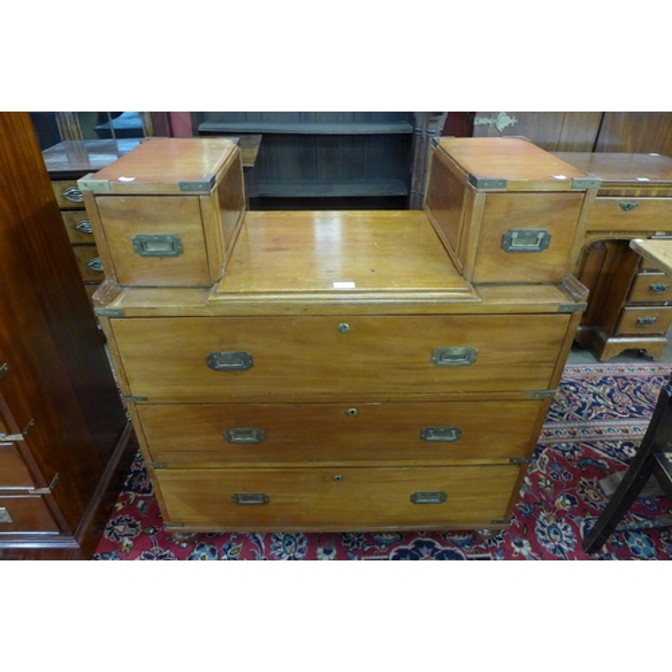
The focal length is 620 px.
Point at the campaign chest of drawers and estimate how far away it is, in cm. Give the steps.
Location: (344, 372)
Opposite edges: (131, 401), (570, 344)
Span in the image = sqrt((570 - 131)^2 + (401 - 344)^2) = 443 px
True span ≈ 92.6 cm
Depth = focal length * true span / span in the image = 620 * 92.6 / 443 = 129.6 cm
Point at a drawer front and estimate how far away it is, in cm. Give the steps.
Location: (333, 355)
Opposite edges: (124, 359), (559, 347)
Span in the image = sqrt((559 - 124)^2 + (359 - 347)^2) = 435 px
True span ≈ 86.9 cm
Depth = focal length * true span / span in the image = 620 * 86.9 / 435 = 123.9 cm
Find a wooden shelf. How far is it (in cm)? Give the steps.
Location: (304, 127)
Opposite edges: (199, 127), (411, 129)
Span in the image = sqrt((411 - 199)^2 + (129 - 127)^2) = 212 px
True span ≈ 86.1 cm
Depth = focal length * true span / span in the image = 620 * 86.1 / 212 = 251.8 cm
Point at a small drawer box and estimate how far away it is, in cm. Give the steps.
Location: (506, 208)
Opposite edges: (430, 163), (578, 250)
Span in the image = sqrt((578 - 430)^2 + (250 - 163)^2) = 172 px
True span ≈ 33.0 cm
Depth = focal length * true span / span in the image = 620 * 33.0 / 172 = 119.0 cm
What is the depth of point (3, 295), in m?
1.221
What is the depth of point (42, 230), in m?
1.368
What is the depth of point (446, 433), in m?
1.366
